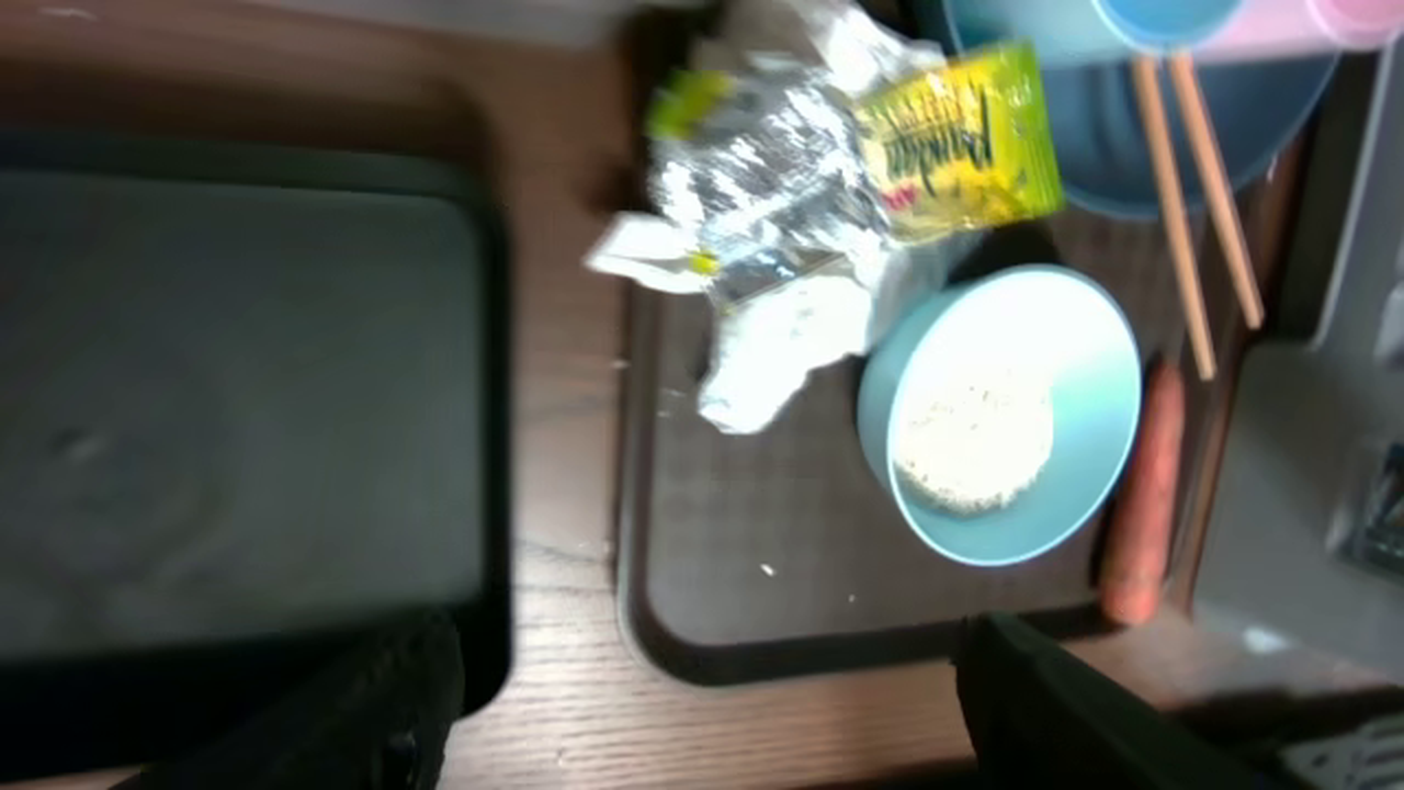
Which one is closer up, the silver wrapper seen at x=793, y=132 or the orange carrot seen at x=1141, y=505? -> silver wrapper
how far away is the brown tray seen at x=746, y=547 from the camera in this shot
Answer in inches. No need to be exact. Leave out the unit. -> 12
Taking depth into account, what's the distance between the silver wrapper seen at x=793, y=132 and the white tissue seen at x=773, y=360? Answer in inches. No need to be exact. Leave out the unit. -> 3
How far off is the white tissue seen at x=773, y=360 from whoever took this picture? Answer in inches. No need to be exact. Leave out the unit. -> 11
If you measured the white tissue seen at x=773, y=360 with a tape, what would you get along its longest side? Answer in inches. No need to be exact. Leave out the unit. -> 3
